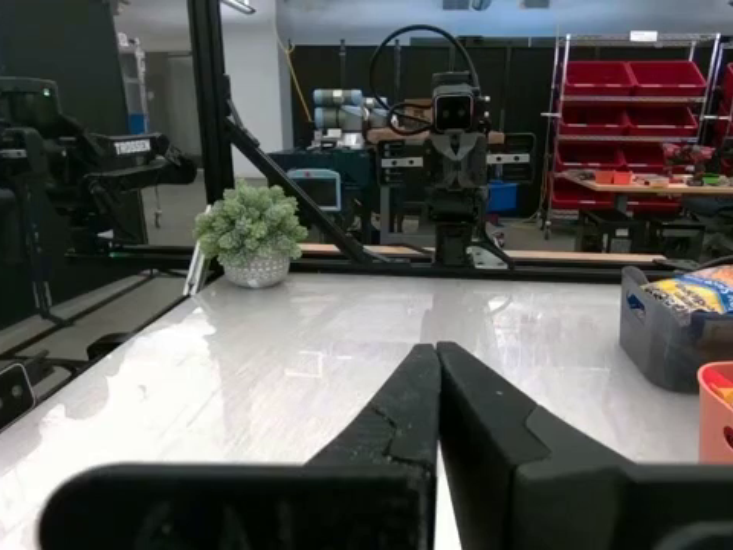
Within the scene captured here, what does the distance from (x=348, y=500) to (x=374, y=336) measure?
0.52 metres

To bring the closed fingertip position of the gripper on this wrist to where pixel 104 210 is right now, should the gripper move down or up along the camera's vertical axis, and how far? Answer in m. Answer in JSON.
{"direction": "up", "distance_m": 0.119}

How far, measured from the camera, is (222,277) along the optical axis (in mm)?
756

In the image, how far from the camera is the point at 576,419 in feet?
1.30

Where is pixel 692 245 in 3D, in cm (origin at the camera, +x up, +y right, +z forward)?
(16.8, 184.5, 270.0)

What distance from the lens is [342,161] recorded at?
2.72 m

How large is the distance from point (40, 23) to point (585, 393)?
3.11 m

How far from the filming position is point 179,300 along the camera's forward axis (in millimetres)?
664

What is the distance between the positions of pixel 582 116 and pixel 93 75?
3394 mm

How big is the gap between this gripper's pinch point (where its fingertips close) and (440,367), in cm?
1.9

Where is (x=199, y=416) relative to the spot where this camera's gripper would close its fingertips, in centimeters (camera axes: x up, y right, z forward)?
(-9.6, -15.1, 29.7)

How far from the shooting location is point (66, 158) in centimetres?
69.4

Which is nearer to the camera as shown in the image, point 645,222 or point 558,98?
point 645,222

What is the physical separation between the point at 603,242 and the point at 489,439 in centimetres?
297.4

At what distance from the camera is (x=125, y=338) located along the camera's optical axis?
552mm

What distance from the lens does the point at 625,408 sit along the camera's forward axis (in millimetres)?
409

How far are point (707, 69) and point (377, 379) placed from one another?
4402 millimetres

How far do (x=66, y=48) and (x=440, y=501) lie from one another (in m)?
3.20

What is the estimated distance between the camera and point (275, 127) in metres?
4.43

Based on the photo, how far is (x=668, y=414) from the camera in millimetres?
401

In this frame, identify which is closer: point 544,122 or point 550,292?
point 550,292

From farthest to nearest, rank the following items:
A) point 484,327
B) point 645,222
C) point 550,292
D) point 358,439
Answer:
point 645,222 > point 550,292 > point 484,327 > point 358,439

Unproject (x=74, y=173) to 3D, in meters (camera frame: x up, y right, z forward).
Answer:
(0.145, -0.418, 0.717)

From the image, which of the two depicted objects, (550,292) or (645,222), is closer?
(550,292)

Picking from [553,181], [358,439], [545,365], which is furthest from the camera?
[553,181]

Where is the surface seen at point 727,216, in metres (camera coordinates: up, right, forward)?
(0.374, 2.299, 3.025)

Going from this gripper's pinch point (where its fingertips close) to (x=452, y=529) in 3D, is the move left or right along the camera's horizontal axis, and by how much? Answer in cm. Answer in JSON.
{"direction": "right", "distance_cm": 3.7}
